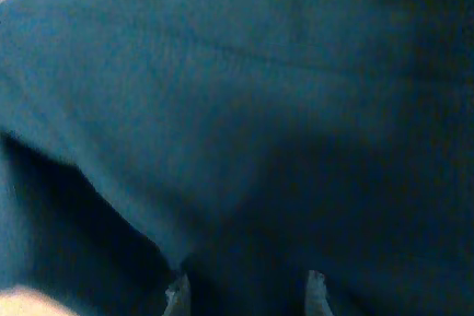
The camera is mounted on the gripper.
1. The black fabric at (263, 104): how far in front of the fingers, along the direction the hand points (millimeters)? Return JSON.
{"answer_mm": 35}
